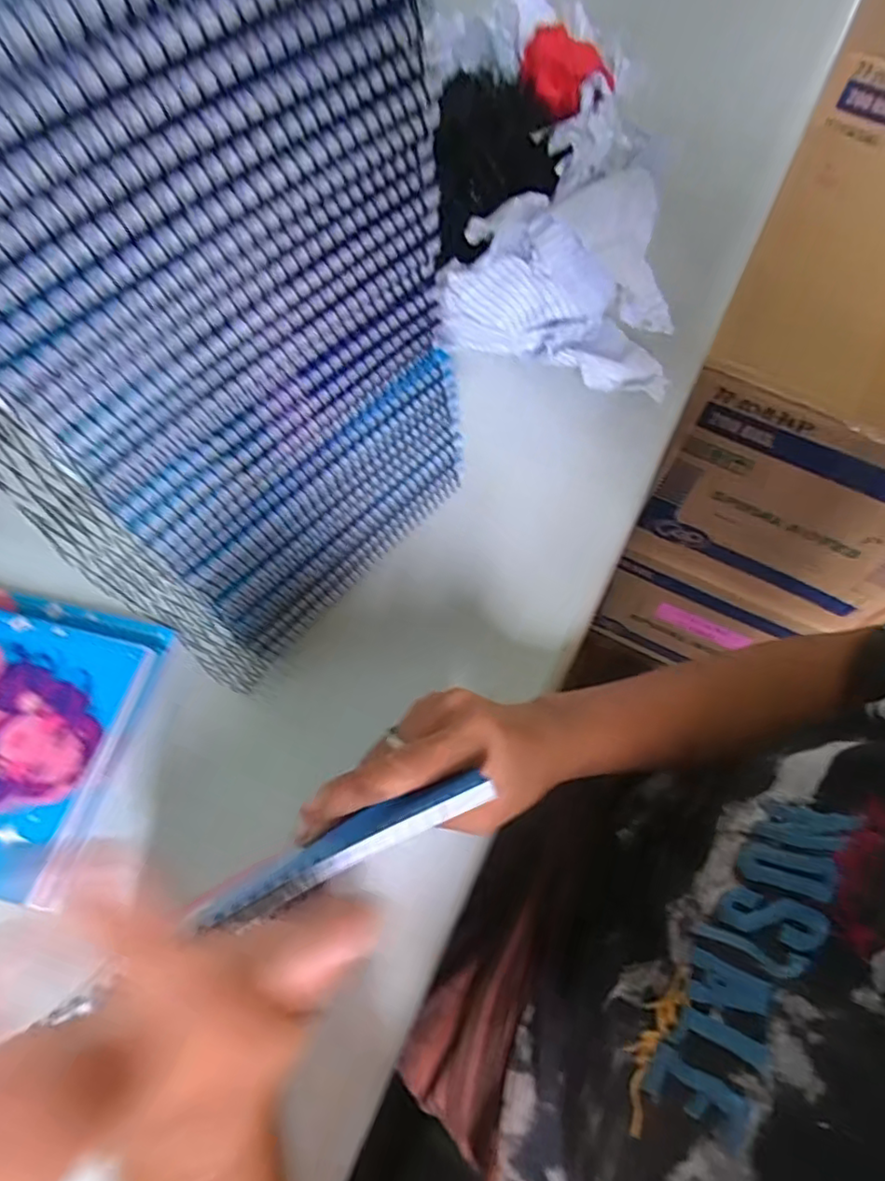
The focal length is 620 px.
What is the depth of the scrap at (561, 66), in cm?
50.9
